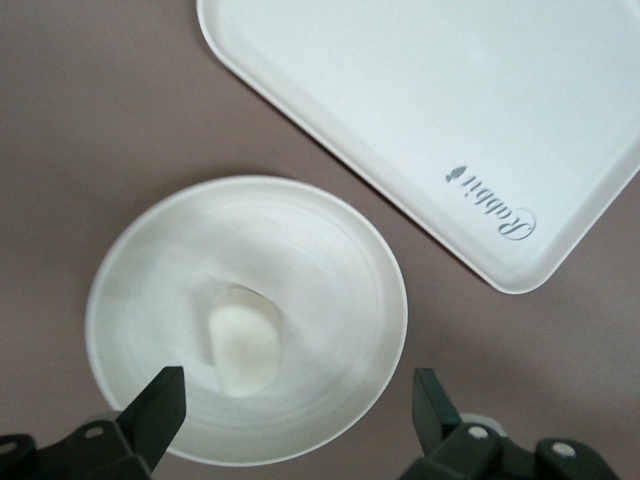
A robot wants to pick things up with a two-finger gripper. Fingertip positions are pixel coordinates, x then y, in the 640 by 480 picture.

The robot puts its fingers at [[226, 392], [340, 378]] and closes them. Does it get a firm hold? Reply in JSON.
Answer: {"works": false, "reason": "slips"}

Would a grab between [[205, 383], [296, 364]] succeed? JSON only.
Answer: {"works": true}

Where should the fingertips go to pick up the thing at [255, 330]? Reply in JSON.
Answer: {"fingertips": [[193, 351], [297, 339]]}

